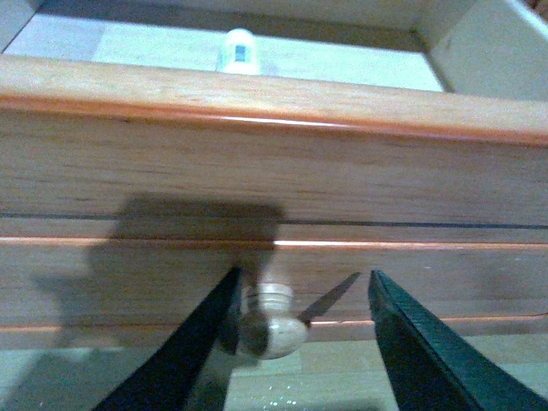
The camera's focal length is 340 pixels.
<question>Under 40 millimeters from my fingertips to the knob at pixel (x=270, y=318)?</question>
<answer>yes</answer>
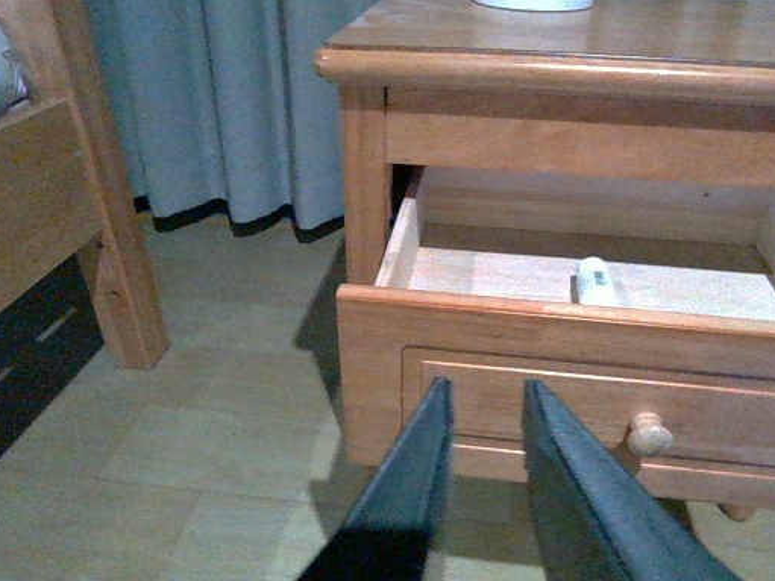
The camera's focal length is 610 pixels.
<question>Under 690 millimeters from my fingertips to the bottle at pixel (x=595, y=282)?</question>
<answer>yes</answer>
